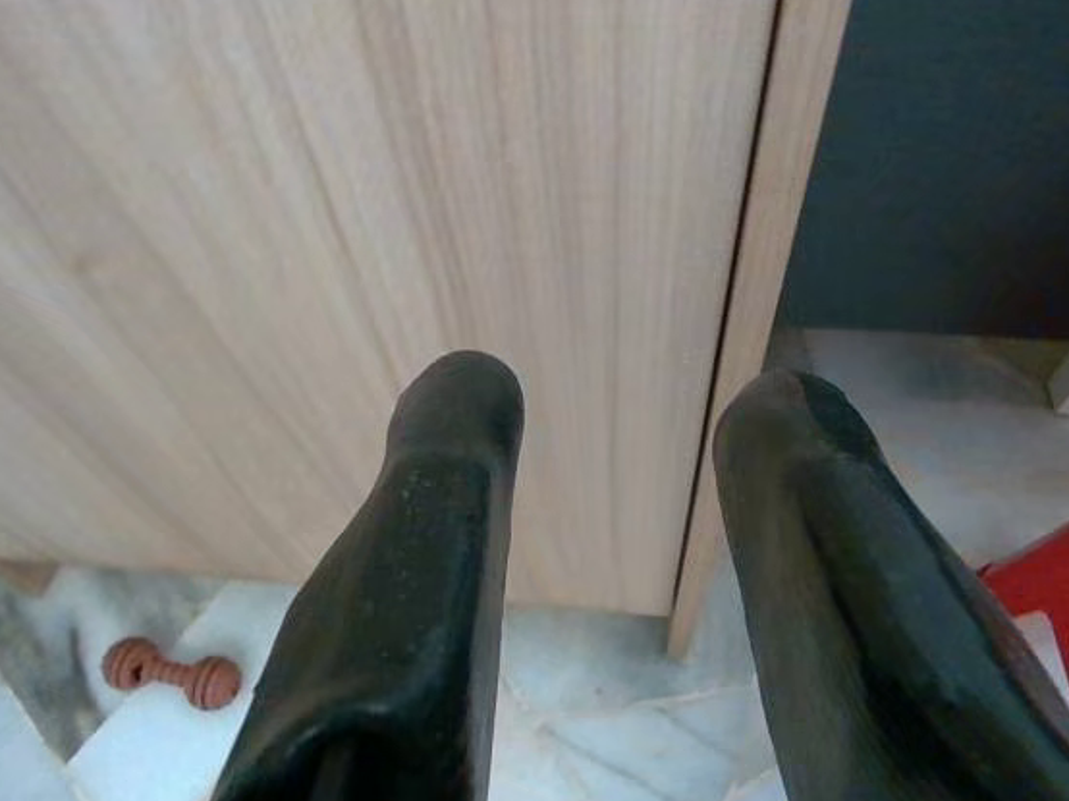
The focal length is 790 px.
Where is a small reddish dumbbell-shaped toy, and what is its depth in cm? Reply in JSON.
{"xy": [170, 668], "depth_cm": 61.0}
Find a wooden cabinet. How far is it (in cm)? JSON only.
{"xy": [328, 203], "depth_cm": 25.5}
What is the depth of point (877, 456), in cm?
7.7
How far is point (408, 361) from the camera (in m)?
0.324
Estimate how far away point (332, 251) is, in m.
0.275
